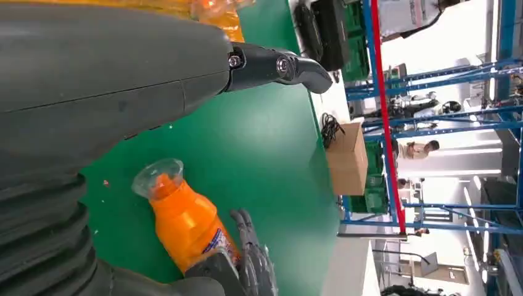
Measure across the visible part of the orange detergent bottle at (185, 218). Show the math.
Real size ≈ 7.7 cm
Opposite edges: (156, 234), (212, 204)
Size in pixels = √((212 - 156)² + (234 - 204)²) = 64 px
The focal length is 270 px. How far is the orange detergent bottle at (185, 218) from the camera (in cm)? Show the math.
Depth = focal length · real size / size in pixels = 270 · 7.7 / 64 = 32.5 cm
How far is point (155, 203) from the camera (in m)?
0.320
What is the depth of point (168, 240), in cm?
32.5
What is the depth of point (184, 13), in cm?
42.5
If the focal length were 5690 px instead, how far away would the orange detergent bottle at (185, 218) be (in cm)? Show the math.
Depth = focal length · real size / size in pixels = 5690 · 7.7 / 64 = 684.6 cm
